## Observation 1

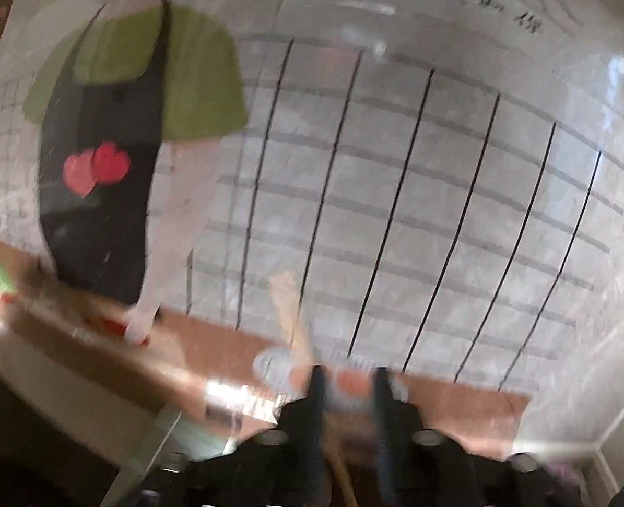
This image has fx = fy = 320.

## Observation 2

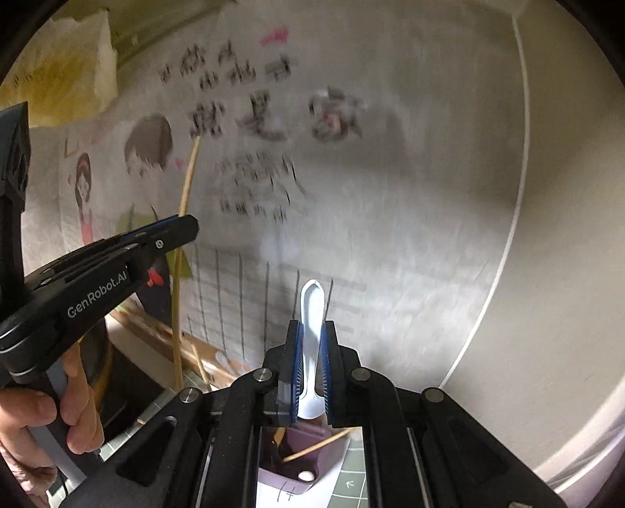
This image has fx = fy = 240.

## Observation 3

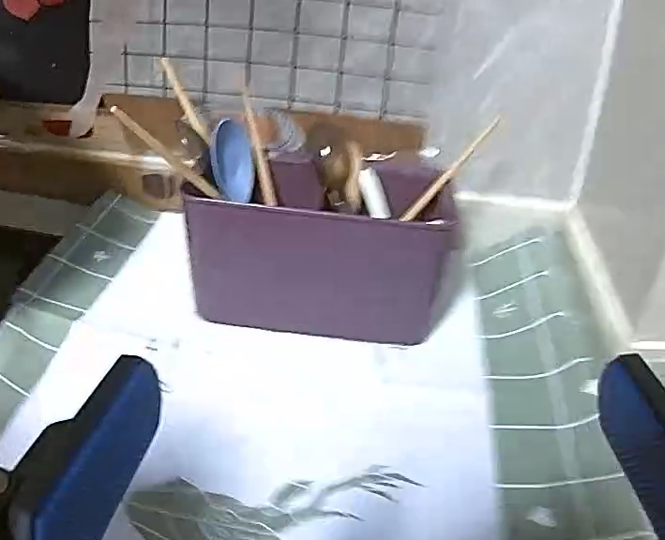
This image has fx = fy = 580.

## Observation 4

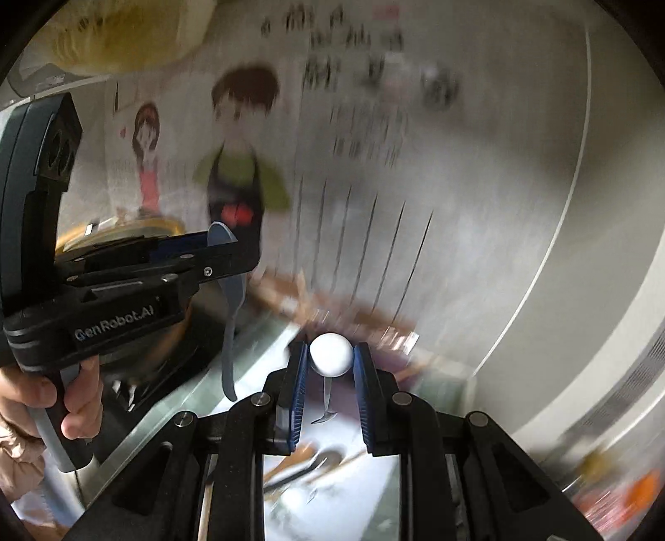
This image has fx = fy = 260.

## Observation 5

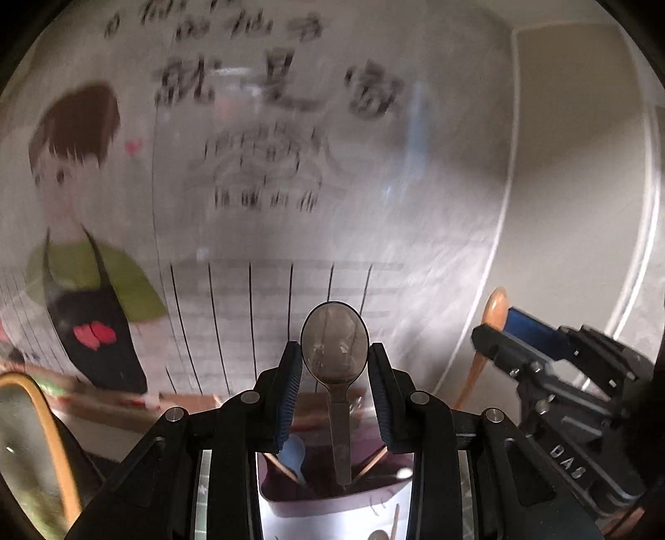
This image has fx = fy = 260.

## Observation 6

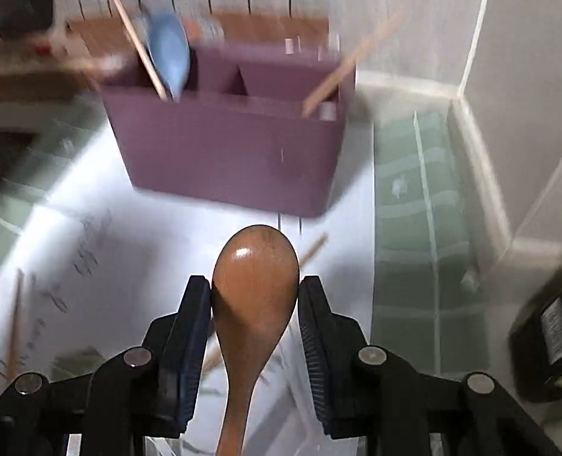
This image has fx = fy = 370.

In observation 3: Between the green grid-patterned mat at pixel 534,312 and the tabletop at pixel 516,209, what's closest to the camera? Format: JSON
{"value": "green grid-patterned mat"}
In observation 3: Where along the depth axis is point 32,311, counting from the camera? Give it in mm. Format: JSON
{"value_mm": 393}
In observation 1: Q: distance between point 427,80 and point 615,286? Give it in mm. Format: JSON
{"value_mm": 194}
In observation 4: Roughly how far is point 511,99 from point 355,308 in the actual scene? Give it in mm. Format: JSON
{"value_mm": 421}
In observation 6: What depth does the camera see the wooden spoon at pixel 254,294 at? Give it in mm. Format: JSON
{"value_mm": 113}
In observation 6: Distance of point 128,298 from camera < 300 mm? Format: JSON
{"value": true}
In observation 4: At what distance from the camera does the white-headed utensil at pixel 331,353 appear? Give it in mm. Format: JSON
{"value_mm": 111}
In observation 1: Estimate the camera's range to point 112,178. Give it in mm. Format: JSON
{"value_mm": 195}
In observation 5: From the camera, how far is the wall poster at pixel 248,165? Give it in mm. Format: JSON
{"value_mm": 193}
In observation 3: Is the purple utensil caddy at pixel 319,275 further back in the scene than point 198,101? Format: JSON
{"value": false}
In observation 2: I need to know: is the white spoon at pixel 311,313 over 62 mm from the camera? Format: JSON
{"value": true}
